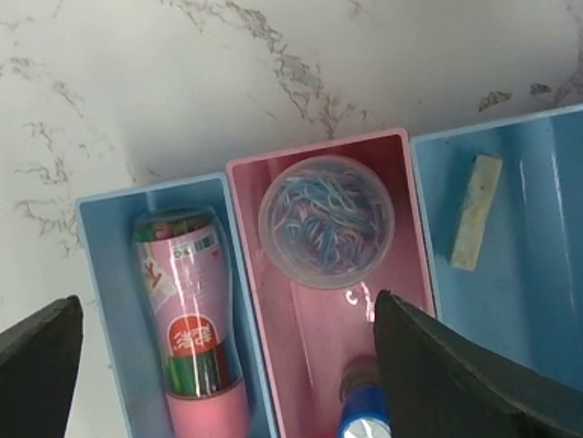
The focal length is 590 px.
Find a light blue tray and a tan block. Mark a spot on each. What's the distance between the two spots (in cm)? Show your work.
Light blue tray: at (541, 278), depth ~ 29.4 cm
Tan block: at (476, 212), depth ~ 27.5 cm
Difference across the image ~ 5.2 cm
Depth difference = 29.4 - 27.5 = 1.9 cm
Straight-line distance = sqrt(difference across the image**2 + depth difference**2) = sqrt(5.2**2 + 1.9**2) = 5.5 cm
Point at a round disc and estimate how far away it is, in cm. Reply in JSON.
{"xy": [326, 222], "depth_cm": 27.4}
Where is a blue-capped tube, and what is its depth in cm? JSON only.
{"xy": [364, 423], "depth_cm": 26.0}
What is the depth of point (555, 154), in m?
0.283
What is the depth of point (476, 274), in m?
0.302
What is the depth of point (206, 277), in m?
0.293
